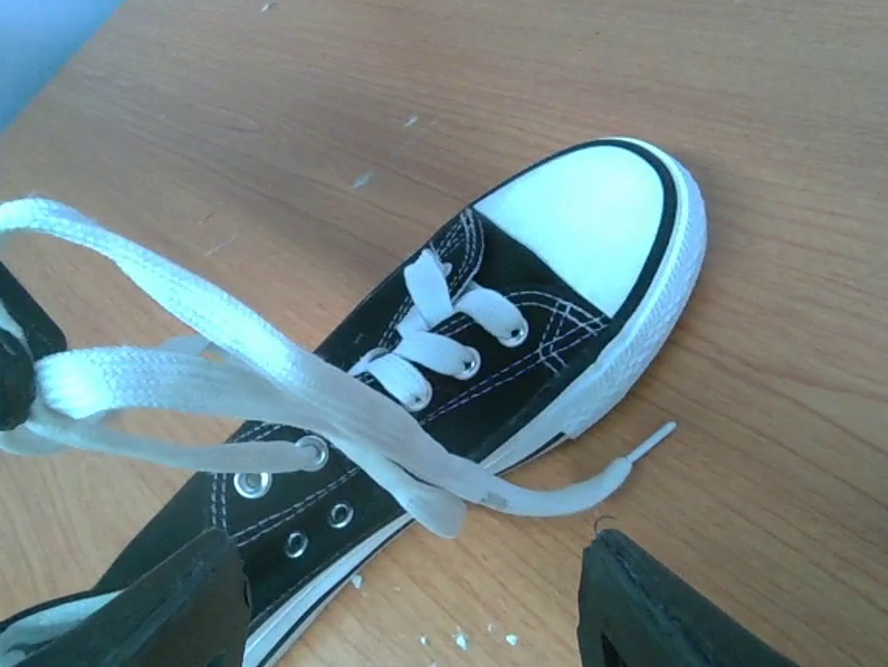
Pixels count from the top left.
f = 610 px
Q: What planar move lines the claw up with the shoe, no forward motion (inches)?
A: Right by 1.1 inches; up by 0.1 inches
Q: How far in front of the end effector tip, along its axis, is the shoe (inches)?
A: 3.4 inches
